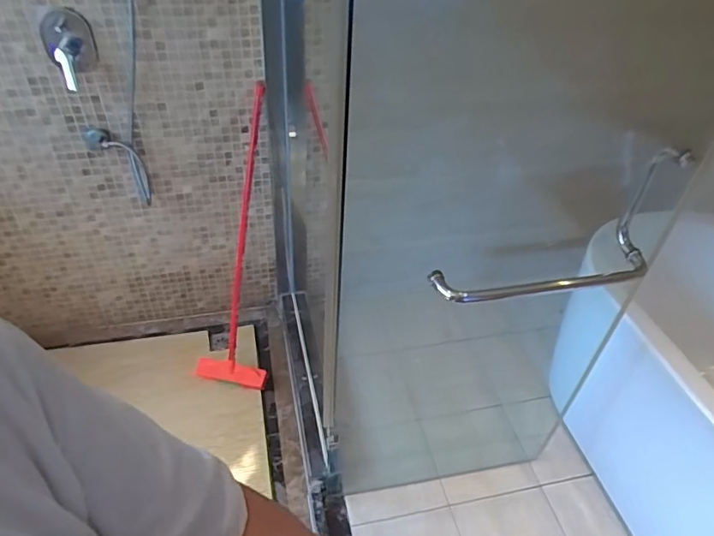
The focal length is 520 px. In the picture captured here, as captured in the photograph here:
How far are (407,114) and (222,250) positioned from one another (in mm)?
670

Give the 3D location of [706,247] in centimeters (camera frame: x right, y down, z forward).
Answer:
(101.3, -5.8, 149.8)

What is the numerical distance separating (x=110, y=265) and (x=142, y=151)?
16.38 inches

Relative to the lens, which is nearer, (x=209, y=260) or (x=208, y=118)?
(x=208, y=118)

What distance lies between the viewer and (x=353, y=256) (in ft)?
5.51

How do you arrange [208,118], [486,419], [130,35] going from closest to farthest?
[130,35] → [208,118] → [486,419]

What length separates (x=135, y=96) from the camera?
1.16m

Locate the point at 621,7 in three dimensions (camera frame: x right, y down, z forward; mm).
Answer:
(591, -584, 1158)

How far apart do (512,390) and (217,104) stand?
1185mm

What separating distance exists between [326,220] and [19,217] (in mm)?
806

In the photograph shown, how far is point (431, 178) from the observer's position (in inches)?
58.44

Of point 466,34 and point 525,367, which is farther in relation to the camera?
point 525,367

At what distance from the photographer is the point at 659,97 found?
4.550ft

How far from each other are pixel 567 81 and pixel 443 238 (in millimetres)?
573

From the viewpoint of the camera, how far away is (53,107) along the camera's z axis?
1162mm

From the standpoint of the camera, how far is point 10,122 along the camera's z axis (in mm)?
1179

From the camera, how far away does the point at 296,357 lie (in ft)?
5.09

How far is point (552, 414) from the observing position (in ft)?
5.14

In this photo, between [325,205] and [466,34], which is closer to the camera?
[466,34]

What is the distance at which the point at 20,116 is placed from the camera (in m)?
1.18

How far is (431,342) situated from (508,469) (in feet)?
1.47

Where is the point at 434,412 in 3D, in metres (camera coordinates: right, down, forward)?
(0.235, 0.438, 1.569)

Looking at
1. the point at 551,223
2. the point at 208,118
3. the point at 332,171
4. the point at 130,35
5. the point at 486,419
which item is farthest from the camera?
the point at 551,223
